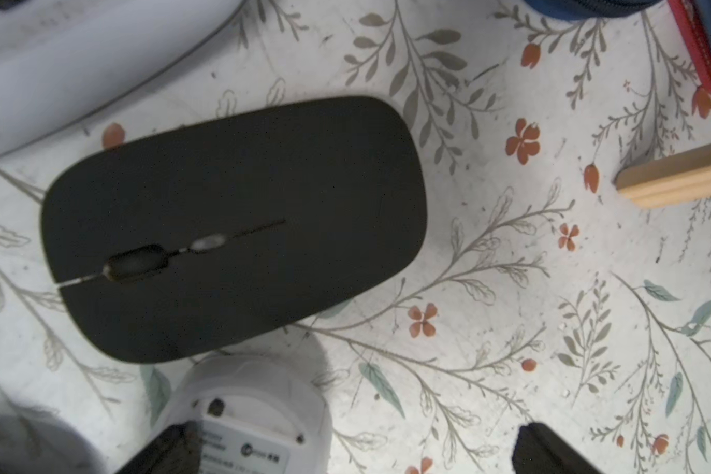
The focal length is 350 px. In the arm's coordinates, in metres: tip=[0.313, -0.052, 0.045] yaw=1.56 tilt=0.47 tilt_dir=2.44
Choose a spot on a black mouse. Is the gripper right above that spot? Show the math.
Black mouse: at (219, 228)
Going straight down, the gripper lands at: (322, 379)
Error right in the image ≈ -0.032 m
Error up in the image ≈ 0.055 m
Image right, in the arm's axes = (cos(yaw), sin(yaw)) = (cos(1.56), sin(1.56)) = (0.011, 1.000)
Image up, in the arm's axes = (-sin(yaw), cos(yaw)) = (-1.000, 0.011)
Move = error right × image right + error up × image up = -0.032 × (0.011, 1.000) + 0.055 × (-1.000, 0.011) = (-0.055, -0.031) m
New position = tip + move = (0.313, -0.052) + (-0.055, -0.031) = (0.258, -0.083) m
Length of the move = √((-0.055)² + (-0.031)²) = 0.063 m
Lined up (within 0.02 m)? 0.063 ≥ 0.02, so no
